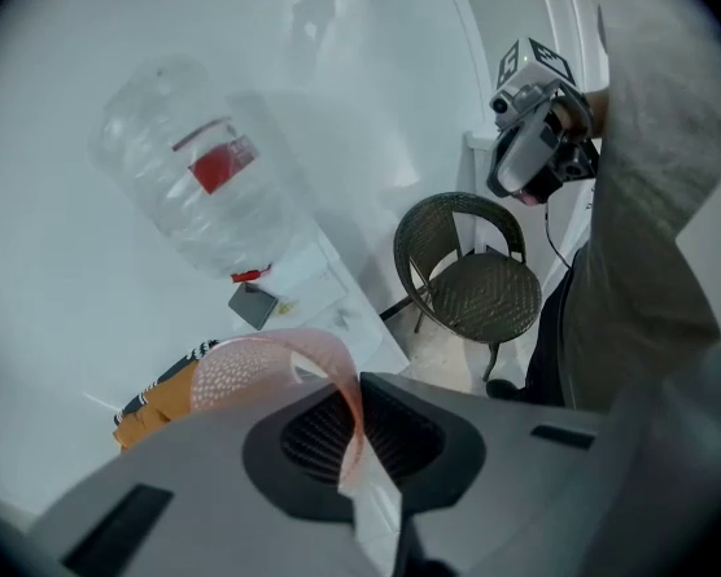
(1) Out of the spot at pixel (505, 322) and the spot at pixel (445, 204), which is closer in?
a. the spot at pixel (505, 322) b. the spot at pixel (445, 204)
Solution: a
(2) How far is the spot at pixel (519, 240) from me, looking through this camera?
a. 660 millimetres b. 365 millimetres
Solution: a
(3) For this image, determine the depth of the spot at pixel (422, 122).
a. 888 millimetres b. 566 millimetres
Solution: b
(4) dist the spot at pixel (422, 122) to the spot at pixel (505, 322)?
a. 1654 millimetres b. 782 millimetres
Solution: b
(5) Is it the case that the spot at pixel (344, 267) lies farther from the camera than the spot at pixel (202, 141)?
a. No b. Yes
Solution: b
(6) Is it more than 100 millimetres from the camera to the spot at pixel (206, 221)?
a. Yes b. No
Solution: a
